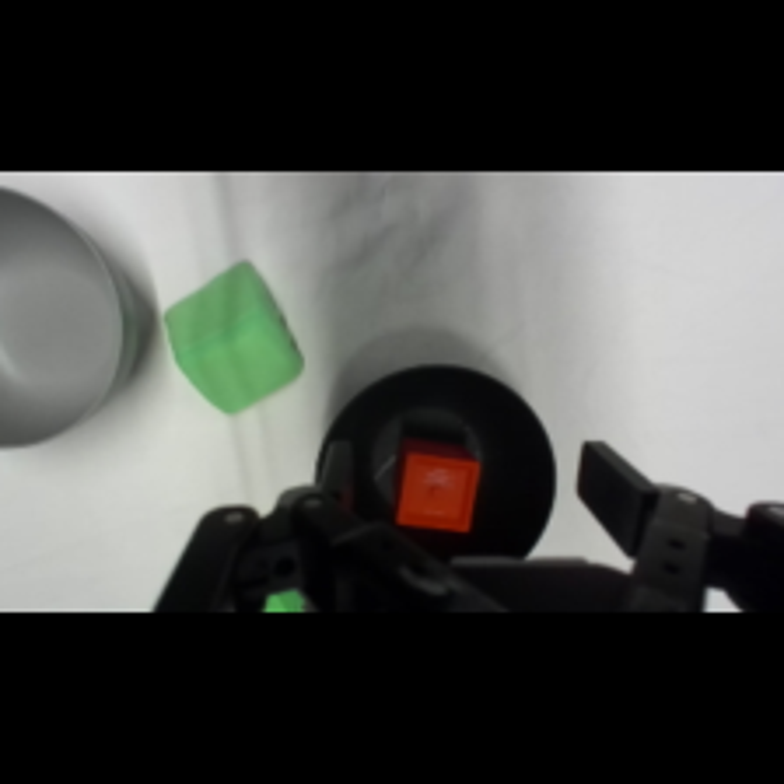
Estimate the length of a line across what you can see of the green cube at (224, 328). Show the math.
Physical size ≈ 9.5 cm
Edge pixels: (200, 290), (265, 393)
Size in pixels = √((265 − 200)² + (393 − 290)²) = 122 px
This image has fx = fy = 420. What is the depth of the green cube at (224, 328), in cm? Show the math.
Distance = focal length × physical size / size in pixels = 420 × 9.5 / 122 = 32.7 cm
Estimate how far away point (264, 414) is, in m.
0.355
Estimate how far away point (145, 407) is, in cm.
35.2
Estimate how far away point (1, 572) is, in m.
0.366
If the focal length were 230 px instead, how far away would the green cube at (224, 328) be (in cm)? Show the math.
Distance = focal length × physical size / size in pixels = 230 × 9.5 / 122 = 17.9 cm
